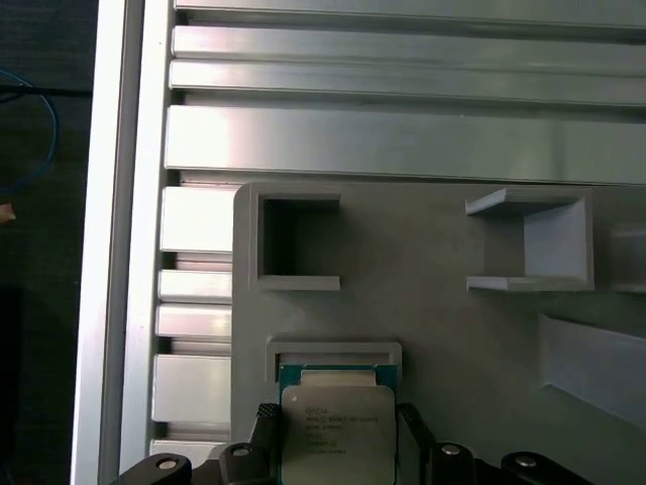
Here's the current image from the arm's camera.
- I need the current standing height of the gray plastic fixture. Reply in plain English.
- Its top is 0.05 metres up.
